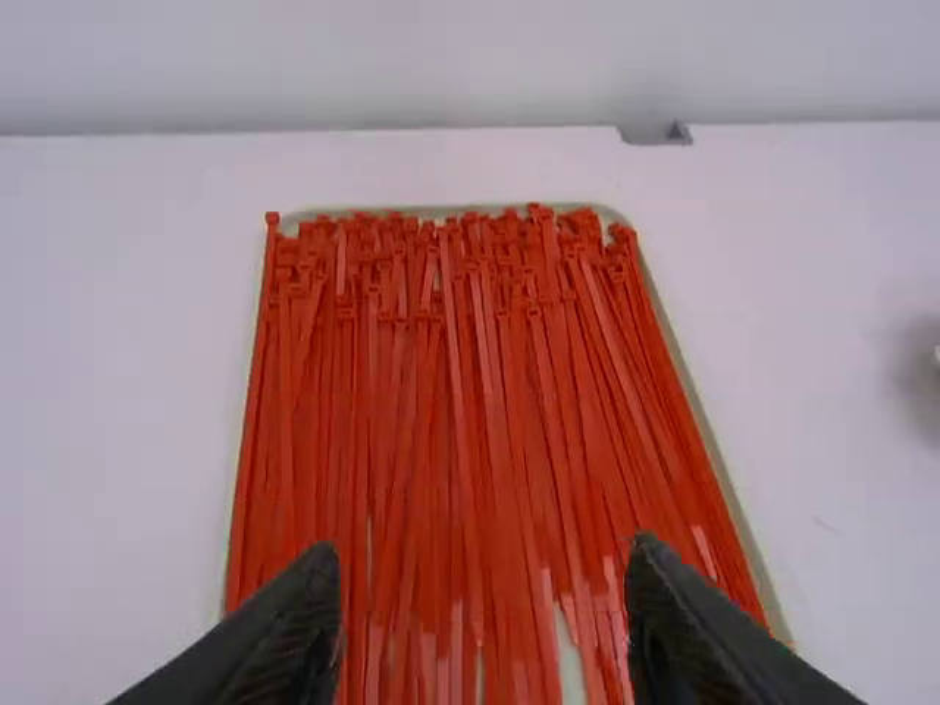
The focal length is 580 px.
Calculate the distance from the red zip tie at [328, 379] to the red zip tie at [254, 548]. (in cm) roughly 9.9 cm
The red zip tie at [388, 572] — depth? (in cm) 27.3 cm, roughly.
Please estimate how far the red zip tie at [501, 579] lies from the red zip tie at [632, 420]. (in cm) That's roughly 11.7 cm.
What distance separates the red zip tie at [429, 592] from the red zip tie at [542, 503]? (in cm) That's roughly 7.2 cm.
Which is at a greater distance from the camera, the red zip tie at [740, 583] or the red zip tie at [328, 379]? The red zip tie at [328, 379] is more distant.
